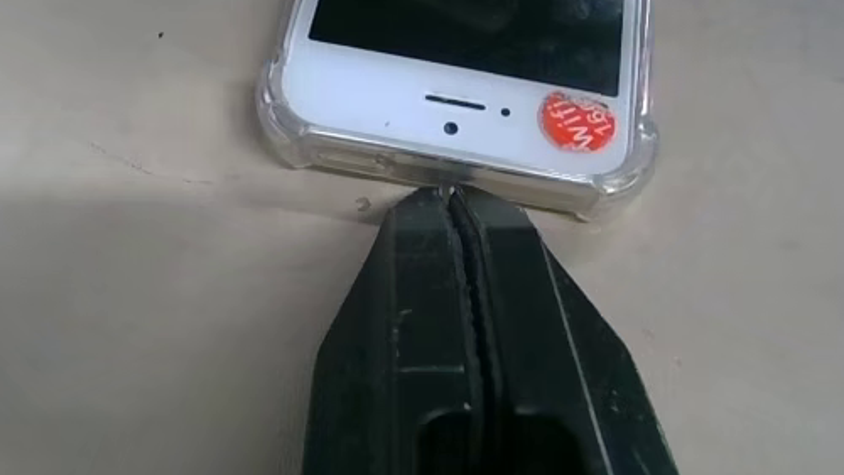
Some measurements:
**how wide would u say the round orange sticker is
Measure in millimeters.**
12 mm

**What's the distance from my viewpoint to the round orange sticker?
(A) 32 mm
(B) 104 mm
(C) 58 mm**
(B) 104 mm

